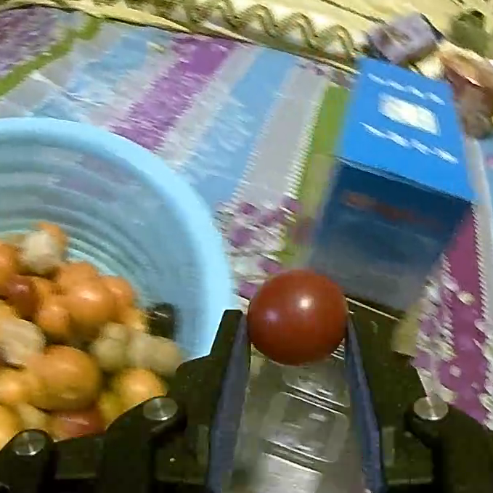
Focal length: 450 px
Operator: Report the depth value at the upright blue box.
(A) 40.9cm
(B) 23.8cm
Robot: B
Operator: How far from the camera would you say the round fruit is?
(A) 19.1cm
(B) 10.8cm
Robot: B
Operator: Could you tell me the width of the round fruit?
(A) 1.3cm
(B) 2.6cm
Robot: B
Operator: Work out how far the upright blue box at column 398, row 193 is from the round fruit at column 296, row 316.
(A) 61.5cm
(B) 7.1cm
(C) 14.6cm
(D) 29.9cm
Robot: C
